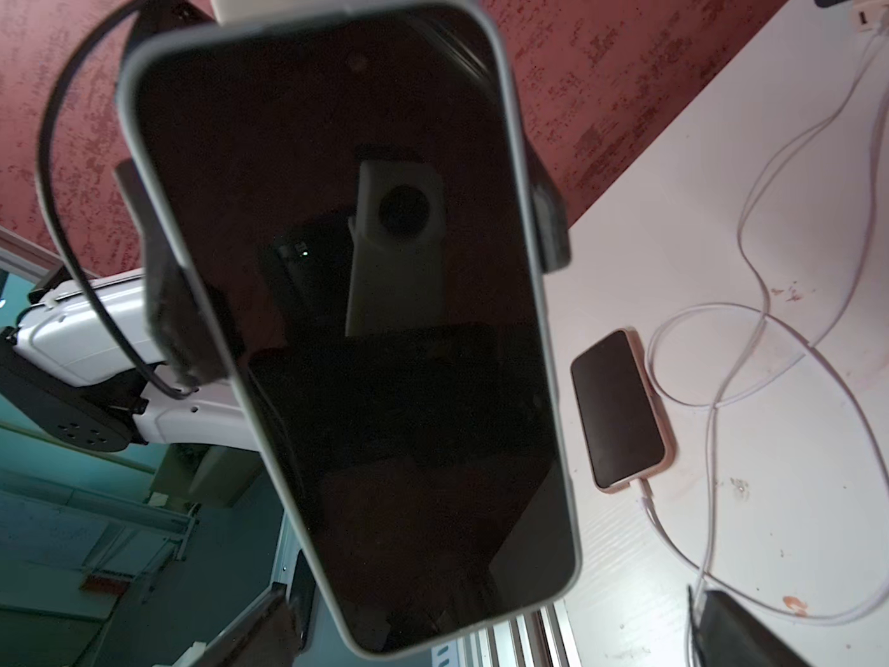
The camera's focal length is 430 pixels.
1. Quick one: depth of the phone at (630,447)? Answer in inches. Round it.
15 inches.
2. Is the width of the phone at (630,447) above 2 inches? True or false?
True.
